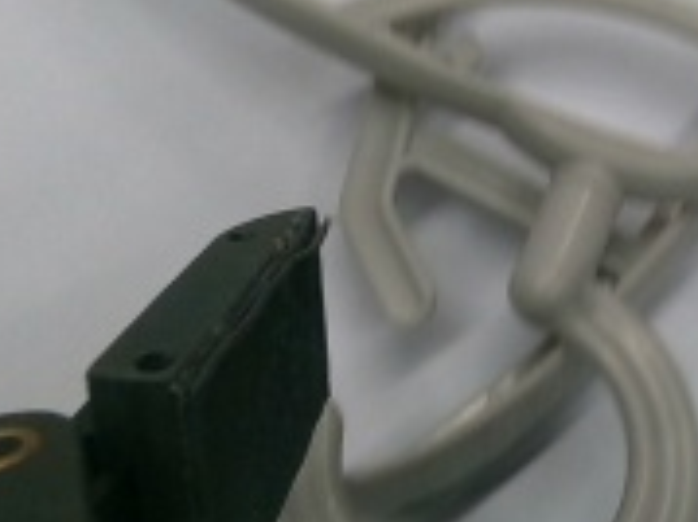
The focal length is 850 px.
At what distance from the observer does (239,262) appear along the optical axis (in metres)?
0.089

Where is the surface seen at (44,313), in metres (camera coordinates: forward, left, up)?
(0.175, 0.056, -0.010)

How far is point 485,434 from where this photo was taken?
14.5 centimetres

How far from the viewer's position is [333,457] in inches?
5.85

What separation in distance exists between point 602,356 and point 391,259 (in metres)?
0.042

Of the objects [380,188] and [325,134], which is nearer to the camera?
[380,188]

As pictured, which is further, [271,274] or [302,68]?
[302,68]

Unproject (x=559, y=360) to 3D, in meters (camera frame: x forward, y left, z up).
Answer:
(0.148, -0.038, -0.018)

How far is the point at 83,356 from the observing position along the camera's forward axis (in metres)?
0.170

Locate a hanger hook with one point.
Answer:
(645, 465)

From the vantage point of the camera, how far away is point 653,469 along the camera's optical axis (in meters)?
0.142

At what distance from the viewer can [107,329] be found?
0.172 m

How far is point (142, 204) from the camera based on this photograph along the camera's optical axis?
7.17 inches

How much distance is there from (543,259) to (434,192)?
3.6 cm

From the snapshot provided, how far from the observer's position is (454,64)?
172 mm

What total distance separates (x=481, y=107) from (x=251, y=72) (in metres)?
0.055

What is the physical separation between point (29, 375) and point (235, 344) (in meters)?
0.105

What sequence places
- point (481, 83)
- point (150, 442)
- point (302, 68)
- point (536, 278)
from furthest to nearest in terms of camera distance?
point (302, 68), point (481, 83), point (536, 278), point (150, 442)
